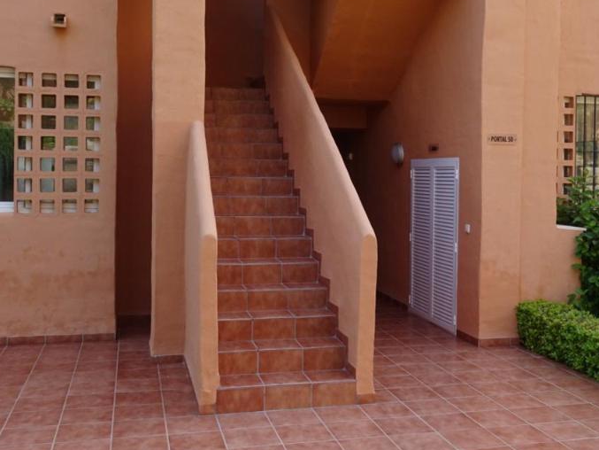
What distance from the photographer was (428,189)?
9.42 metres

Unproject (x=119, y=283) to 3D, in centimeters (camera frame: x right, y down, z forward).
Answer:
(-224, 72, 947)

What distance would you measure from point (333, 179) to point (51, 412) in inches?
124

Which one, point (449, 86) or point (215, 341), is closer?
point (215, 341)

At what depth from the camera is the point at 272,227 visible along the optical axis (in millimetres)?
8143

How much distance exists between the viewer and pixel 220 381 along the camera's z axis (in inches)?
250

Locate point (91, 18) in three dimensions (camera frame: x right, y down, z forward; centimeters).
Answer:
(-231, -231, 831)

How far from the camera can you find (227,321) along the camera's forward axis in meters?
6.79

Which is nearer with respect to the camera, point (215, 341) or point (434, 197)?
point (215, 341)

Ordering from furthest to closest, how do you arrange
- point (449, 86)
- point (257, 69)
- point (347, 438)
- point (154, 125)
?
point (257, 69) → point (449, 86) → point (154, 125) → point (347, 438)

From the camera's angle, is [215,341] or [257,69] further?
[257,69]

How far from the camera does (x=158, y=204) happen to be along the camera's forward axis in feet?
24.3

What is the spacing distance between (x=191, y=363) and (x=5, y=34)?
164 inches

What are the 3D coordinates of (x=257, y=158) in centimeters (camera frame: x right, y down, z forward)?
(-52, -82, 913)

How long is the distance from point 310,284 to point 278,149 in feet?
7.55

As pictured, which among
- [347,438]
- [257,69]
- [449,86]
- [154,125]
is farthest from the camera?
[257,69]

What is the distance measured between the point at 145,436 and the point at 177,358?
2.06m

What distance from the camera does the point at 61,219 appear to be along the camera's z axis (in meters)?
8.35

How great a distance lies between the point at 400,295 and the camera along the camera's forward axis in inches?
420

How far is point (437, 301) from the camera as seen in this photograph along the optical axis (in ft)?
30.5

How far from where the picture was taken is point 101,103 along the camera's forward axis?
27.5 feet

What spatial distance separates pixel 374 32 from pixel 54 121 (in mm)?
4030

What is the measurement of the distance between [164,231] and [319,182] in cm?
162
